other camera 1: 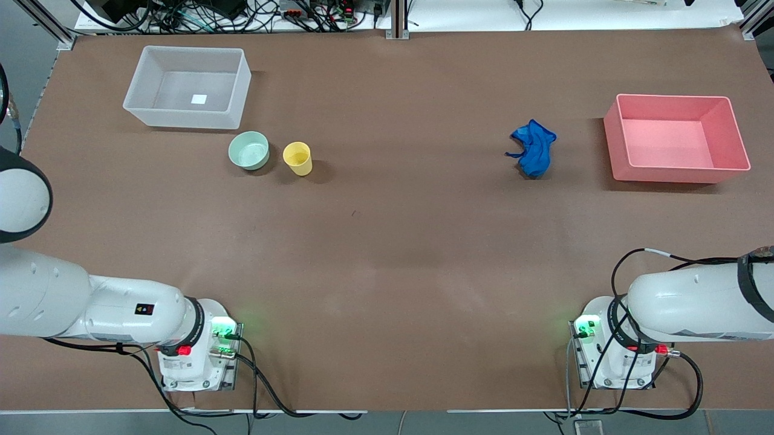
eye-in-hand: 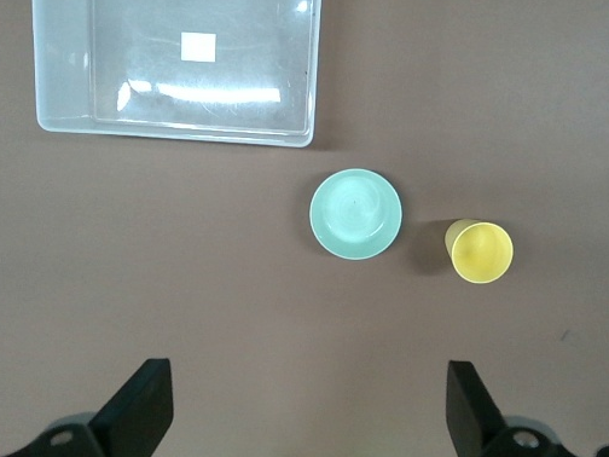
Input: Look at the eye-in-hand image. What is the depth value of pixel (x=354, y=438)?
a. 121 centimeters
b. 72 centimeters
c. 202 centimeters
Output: b
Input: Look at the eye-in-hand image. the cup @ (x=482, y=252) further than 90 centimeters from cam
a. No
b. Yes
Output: a
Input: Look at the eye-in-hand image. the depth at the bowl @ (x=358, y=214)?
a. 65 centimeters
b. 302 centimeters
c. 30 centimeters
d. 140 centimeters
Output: a
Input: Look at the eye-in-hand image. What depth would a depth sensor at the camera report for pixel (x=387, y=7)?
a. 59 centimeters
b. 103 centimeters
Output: a
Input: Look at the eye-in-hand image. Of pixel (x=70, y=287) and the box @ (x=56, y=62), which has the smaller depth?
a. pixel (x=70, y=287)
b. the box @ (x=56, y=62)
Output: b
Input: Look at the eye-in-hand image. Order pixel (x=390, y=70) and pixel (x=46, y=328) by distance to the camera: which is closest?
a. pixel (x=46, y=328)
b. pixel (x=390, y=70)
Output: b
